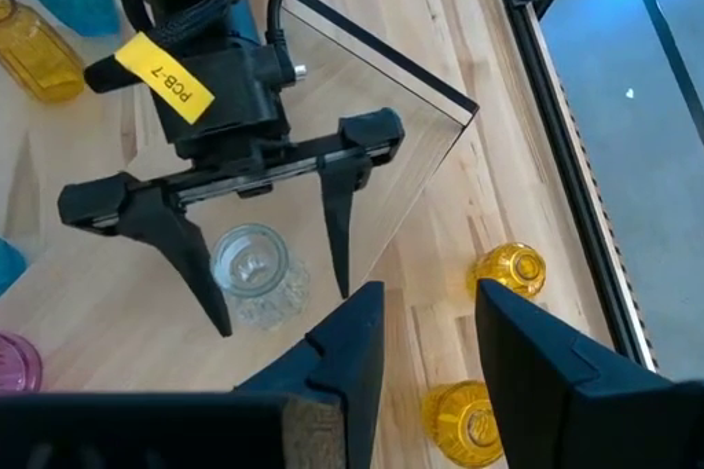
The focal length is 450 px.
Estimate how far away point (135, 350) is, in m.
0.299
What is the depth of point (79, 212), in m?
0.213
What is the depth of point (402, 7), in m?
0.606
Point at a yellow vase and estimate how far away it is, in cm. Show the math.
Position in the image: (21, 40)
Edges: (3, 66), (48, 24)
Span in the image = √((48 − 3)² + (66 − 24)²) = 62 px
Actual span ≈ 5.9 cm
Depth = focal length × actual span ÷ span in the image = 450 × 5.9 ÷ 62 = 42.8 cm
